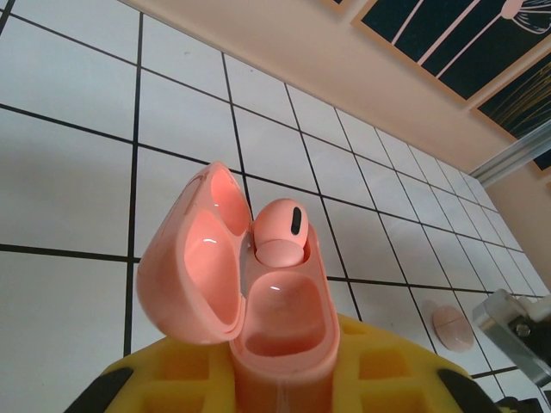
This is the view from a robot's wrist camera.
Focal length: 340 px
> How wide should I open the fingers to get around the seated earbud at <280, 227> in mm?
14
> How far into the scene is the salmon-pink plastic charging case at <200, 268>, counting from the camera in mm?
67
